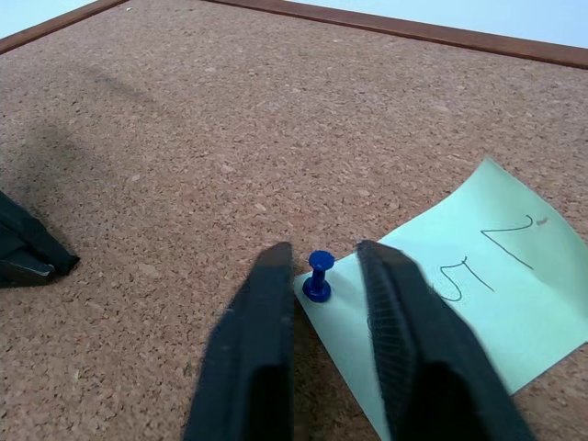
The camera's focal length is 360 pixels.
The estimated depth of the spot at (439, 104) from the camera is six inches.
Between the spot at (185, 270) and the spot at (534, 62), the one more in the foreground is the spot at (185, 270).
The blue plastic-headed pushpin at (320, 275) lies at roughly four inches from the camera.
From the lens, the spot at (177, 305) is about four inches away.
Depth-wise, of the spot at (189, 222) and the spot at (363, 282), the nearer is the spot at (363, 282).
